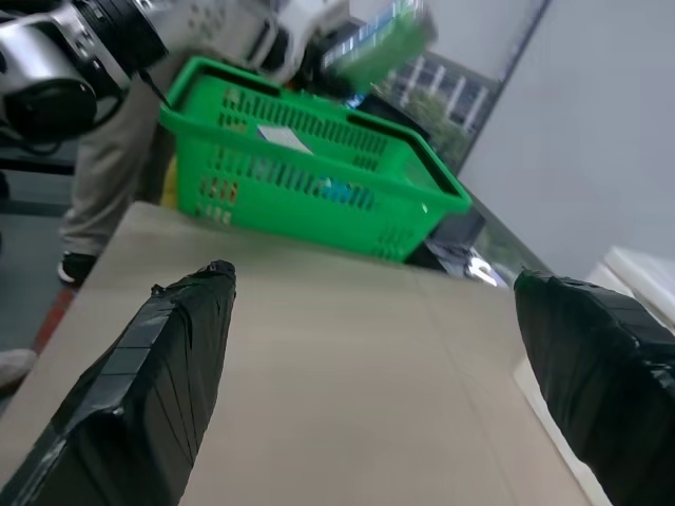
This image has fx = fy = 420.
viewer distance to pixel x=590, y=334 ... 7.0cm
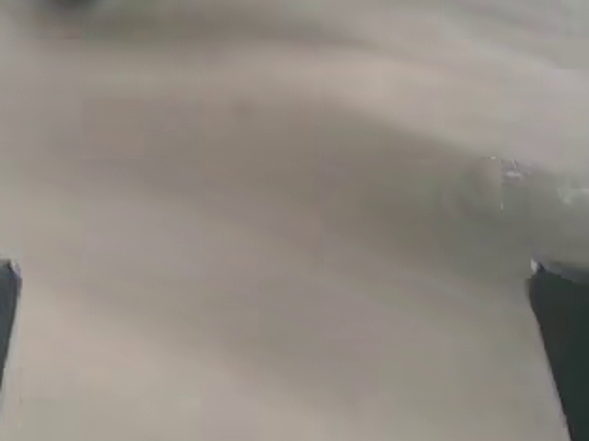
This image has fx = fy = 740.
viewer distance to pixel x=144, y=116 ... 26.4cm
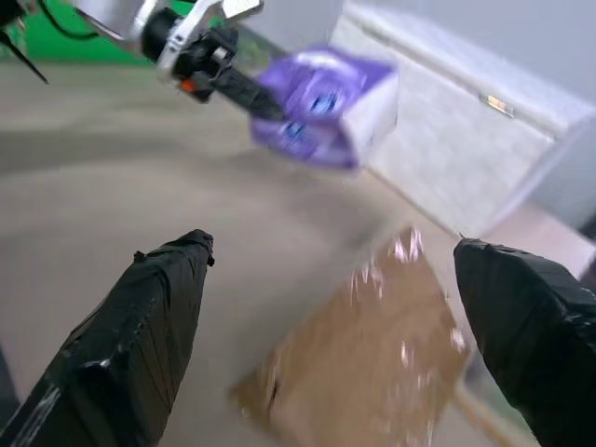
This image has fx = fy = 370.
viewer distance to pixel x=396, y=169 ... 45.9cm
